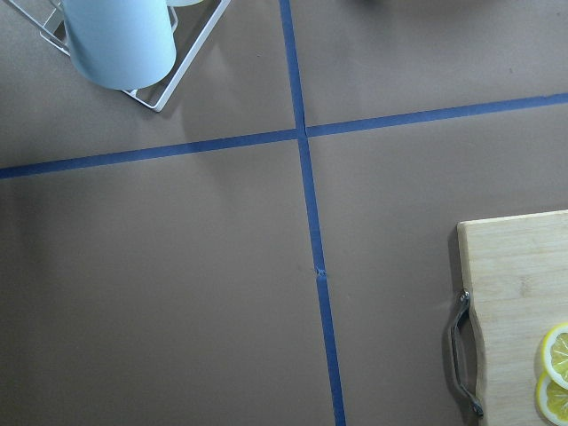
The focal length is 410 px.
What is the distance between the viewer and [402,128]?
0.40 metres

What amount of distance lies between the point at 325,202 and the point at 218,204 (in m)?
0.10

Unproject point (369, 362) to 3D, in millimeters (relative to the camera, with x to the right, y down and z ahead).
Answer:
(81, 140, 391)

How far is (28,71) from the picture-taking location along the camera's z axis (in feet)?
1.31

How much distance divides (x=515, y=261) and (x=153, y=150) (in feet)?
1.16

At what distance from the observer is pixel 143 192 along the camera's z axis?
0.40m

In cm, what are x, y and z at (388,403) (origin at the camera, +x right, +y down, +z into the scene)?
(9.8, 17.8, 39.0)

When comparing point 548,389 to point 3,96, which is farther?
point 3,96

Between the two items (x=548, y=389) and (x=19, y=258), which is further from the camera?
(x=19, y=258)

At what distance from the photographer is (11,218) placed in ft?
1.30

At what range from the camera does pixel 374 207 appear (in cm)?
39.4

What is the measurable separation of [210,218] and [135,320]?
0.398ft

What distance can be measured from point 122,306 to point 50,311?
7.1 centimetres

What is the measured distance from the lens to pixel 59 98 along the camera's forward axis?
39.9 cm

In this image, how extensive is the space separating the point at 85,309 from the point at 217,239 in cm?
14.3

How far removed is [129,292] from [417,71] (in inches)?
13.71

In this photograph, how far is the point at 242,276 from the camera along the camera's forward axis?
1.294ft

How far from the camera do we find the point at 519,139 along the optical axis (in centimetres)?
39.3

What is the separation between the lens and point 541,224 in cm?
37.6

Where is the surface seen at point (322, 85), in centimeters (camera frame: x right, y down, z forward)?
(3.7, -12.5, 39.7)
